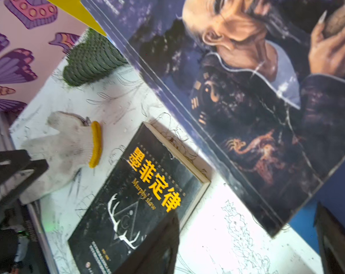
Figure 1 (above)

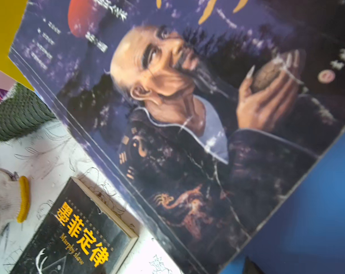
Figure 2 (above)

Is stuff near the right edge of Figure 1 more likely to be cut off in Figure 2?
no
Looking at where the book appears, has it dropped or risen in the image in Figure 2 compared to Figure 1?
dropped
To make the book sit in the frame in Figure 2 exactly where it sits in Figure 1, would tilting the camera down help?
yes
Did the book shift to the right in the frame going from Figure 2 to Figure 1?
yes
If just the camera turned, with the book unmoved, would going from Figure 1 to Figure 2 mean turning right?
yes
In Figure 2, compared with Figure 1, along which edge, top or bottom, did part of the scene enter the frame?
top
